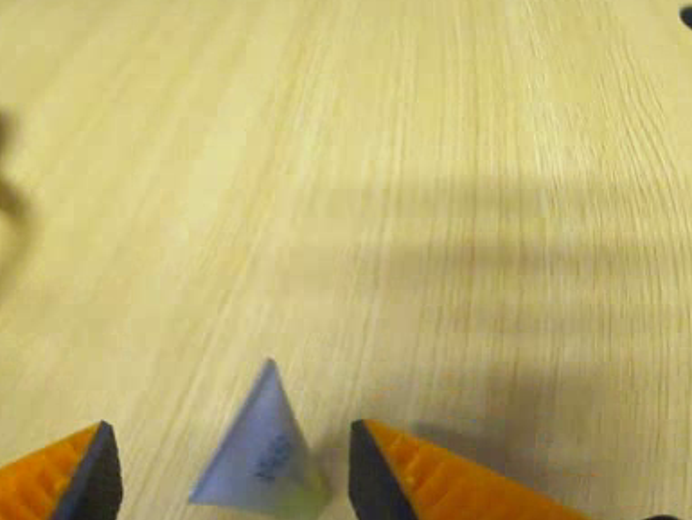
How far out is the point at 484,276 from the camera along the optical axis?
0.878 ft

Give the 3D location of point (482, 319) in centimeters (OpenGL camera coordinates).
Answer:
(6.2, -3.1, -25.5)

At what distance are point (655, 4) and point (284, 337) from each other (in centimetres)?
40.4

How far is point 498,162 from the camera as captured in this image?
12.05 inches

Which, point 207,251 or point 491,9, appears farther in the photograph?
point 491,9

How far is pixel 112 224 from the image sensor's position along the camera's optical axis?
0.31m

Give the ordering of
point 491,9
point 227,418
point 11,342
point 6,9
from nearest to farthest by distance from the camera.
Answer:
point 227,418, point 11,342, point 491,9, point 6,9

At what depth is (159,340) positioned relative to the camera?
10.36 inches

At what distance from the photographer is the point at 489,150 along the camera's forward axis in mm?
311

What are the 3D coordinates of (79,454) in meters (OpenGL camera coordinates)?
(-0.061, -0.055, -0.123)

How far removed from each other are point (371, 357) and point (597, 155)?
17.8cm

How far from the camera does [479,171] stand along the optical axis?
0.996 ft

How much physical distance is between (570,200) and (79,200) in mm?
280

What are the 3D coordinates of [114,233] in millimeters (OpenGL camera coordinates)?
(-128, 15, -304)

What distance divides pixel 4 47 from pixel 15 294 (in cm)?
33.0

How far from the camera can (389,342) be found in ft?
0.83

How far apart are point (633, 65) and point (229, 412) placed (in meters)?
0.34

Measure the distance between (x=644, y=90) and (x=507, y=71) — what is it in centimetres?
9.5

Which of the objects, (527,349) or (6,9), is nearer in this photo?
(527,349)

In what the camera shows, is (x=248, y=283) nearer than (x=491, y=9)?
Yes

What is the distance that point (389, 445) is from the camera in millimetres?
144

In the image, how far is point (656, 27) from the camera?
0.36m

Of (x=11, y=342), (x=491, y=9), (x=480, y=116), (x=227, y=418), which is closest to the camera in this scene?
(x=227, y=418)
